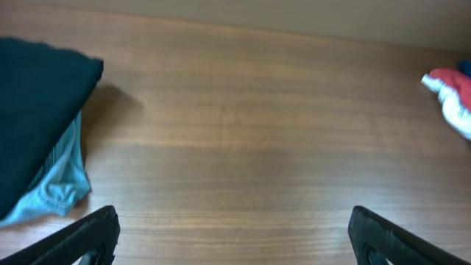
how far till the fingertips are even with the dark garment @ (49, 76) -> Roughly 11.8 inches
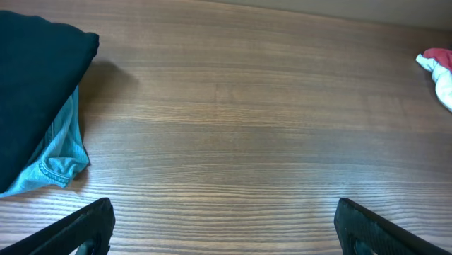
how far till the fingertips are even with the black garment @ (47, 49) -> Roughly 12.0 inches
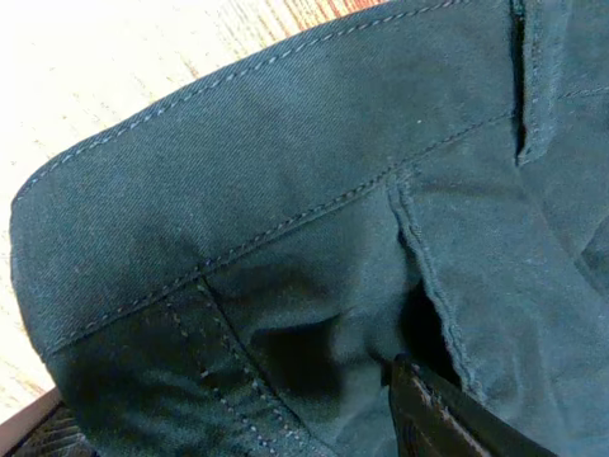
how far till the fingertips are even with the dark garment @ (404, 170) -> Roughly 1.0 inches
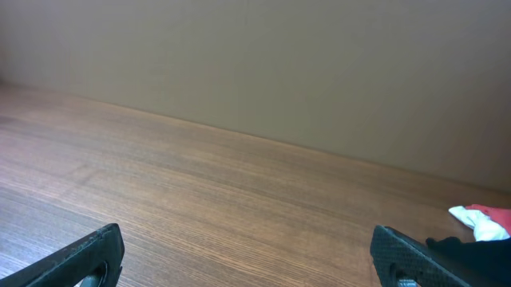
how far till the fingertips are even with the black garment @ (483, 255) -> Roughly 7.1 inches
